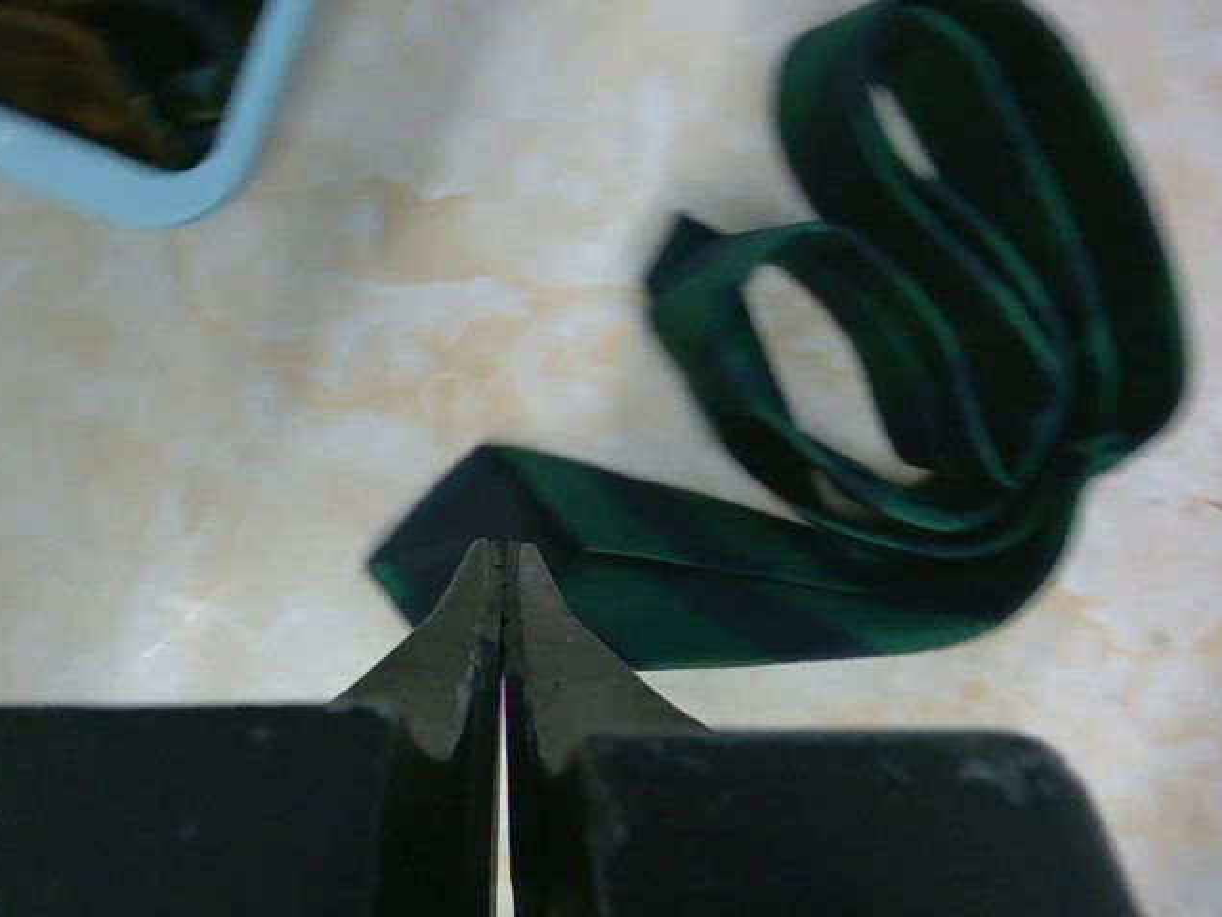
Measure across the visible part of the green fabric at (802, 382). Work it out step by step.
Real size ≈ 15.0 cm
Edges: (658, 263), (1043, 580)
Size in pixels = √((1043 - 658)² + (580 - 263)²) = 499 px
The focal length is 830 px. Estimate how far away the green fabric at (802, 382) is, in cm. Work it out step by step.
Distance from the camera = focal length · real size / size in pixels = 830 · 15.0 / 499 = 24.9 cm
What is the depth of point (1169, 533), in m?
0.314
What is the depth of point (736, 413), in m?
0.250
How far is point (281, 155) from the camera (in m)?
0.225
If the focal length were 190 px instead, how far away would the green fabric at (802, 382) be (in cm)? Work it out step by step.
Distance from the camera = focal length · real size / size in pixels = 190 · 15.0 / 499 = 5.7 cm
